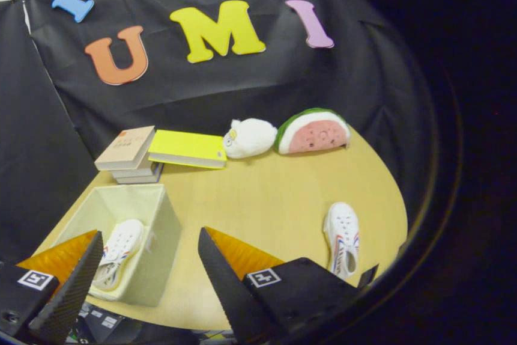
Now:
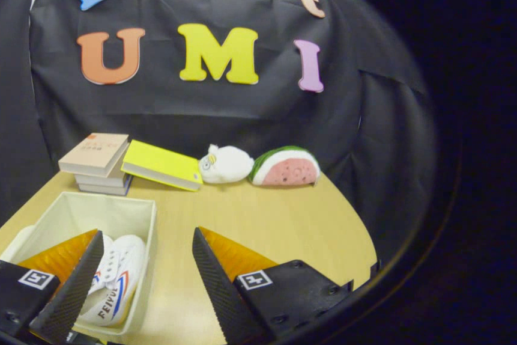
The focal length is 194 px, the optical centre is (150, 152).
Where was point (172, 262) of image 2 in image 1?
hidden
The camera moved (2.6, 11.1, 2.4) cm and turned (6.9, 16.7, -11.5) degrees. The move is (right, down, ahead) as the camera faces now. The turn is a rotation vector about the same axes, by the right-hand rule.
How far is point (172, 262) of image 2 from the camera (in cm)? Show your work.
In image 1: hidden, so can't triangulate
Depth by eye ≈ 26.9 cm
